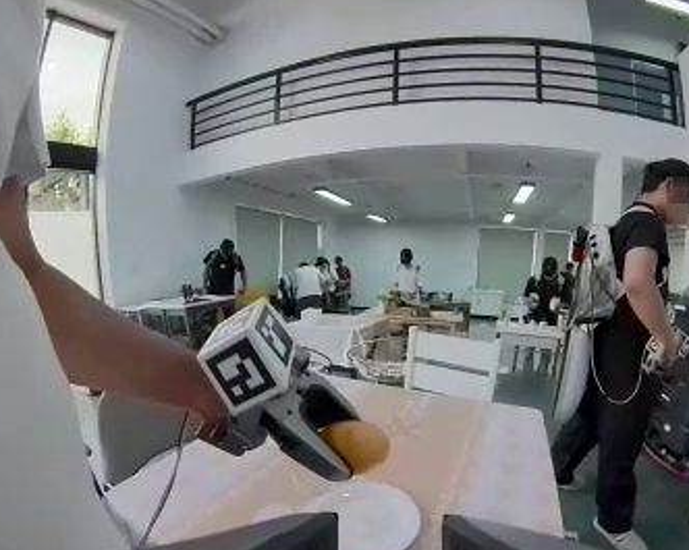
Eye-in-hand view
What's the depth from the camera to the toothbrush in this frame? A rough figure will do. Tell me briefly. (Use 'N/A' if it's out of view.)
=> N/A
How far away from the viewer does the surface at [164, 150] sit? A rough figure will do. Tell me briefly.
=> Close to 442cm.
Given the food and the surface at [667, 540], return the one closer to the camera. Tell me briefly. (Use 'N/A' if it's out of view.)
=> The food.
